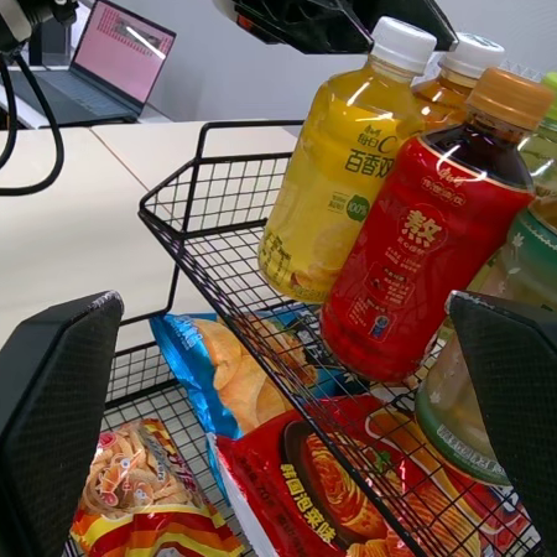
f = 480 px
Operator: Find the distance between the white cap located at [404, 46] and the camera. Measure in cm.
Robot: 19.9
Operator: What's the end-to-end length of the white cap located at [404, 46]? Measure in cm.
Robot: 2.5
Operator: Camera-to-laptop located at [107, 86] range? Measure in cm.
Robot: 122.9
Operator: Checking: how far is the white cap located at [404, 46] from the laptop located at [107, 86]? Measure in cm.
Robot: 117.7
